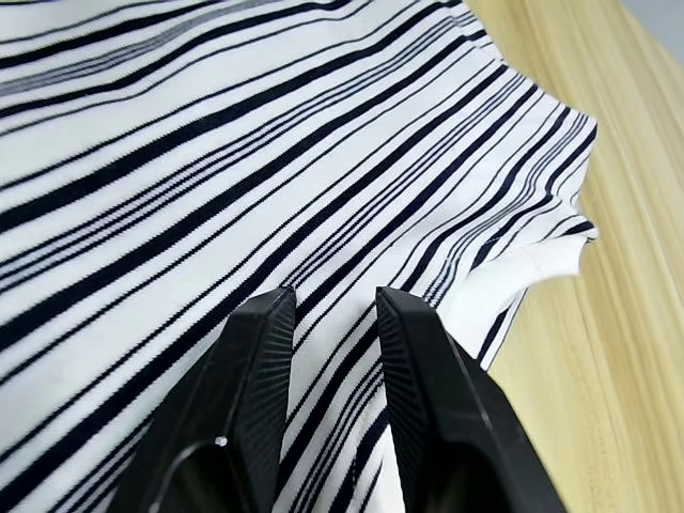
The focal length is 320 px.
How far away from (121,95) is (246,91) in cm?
4.3

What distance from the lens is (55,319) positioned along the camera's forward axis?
8.1 cm

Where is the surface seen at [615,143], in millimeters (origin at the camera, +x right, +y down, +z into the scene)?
(228, -110, 268)

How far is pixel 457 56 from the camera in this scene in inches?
7.79

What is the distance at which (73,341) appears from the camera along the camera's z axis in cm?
8.1

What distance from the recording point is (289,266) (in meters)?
0.11

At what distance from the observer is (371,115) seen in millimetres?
155

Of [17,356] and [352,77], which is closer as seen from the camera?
[17,356]

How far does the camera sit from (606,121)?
0.27 m

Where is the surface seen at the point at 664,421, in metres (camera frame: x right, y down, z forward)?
(0.183, 0.082, 0.180)

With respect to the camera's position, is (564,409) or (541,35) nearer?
(564,409)

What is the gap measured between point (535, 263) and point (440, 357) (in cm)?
12.9

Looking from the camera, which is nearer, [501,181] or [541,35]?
[501,181]

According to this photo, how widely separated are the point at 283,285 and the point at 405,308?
0.159 feet

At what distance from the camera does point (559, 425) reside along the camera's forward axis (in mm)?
140

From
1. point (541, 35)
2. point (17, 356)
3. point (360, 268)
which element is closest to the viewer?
point (17, 356)

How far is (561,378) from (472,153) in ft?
0.40

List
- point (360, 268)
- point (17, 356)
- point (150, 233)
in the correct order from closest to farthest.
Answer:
point (17, 356)
point (150, 233)
point (360, 268)

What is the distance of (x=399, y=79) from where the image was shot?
0.17 metres

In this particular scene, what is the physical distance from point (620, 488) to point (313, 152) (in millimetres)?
204

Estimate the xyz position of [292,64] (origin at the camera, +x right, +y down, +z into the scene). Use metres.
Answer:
(-0.021, -0.092, 0.142)

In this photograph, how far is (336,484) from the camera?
3.71 inches

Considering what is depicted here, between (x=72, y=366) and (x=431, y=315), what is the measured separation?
0.285 feet
